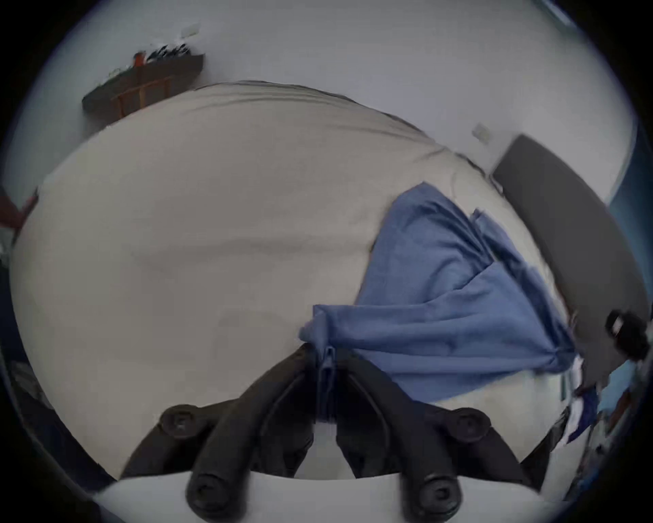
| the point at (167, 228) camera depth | 0.133 m |
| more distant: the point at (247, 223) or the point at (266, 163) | the point at (266, 163) |
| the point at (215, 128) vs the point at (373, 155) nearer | the point at (215, 128) |
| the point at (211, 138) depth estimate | 0.243 m |
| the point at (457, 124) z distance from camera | 0.864 m |
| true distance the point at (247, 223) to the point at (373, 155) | 0.314 m |
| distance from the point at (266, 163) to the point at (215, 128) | 0.184 m |
